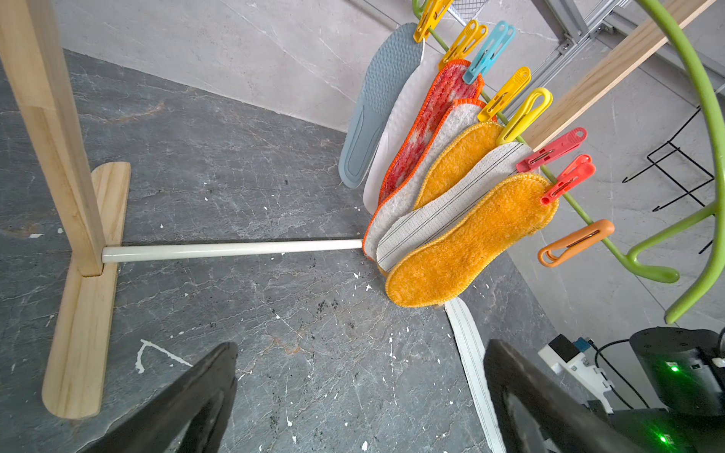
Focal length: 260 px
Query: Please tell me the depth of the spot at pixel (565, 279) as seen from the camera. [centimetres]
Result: 65.5
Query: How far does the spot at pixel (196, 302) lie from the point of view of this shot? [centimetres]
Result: 25.9
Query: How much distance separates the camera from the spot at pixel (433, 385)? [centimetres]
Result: 34.9
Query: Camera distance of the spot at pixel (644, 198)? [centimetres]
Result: 54.1
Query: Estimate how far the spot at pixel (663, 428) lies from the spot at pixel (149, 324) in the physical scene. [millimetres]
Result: 508
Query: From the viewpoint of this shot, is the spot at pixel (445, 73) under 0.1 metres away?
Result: No
